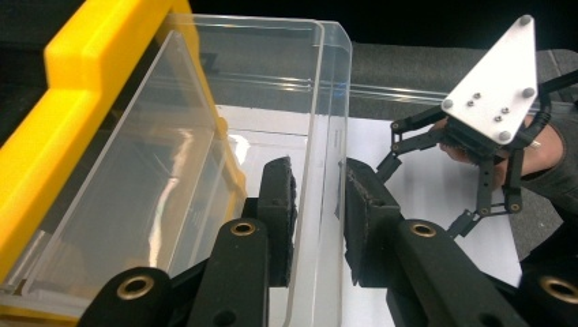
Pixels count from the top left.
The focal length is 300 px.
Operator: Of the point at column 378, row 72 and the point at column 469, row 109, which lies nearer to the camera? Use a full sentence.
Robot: Measured from the camera, the closer of the point at column 378, row 72 and the point at column 469, row 109 is the point at column 469, row 109.
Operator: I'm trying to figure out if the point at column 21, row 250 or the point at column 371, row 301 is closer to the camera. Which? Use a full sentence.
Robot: Between the point at column 371, row 301 and the point at column 21, row 250, the nearer to the camera turns out to be the point at column 21, row 250.
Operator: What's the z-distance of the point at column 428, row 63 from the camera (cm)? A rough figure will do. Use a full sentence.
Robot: Looking through the camera, the point at column 428, row 63 is about 152 centimeters away.
